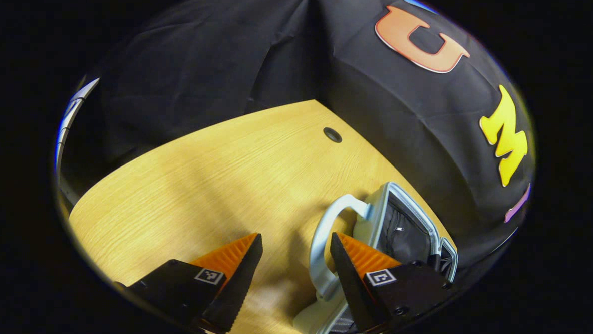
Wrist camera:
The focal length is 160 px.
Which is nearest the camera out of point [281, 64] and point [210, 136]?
point [210, 136]
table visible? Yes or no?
yes
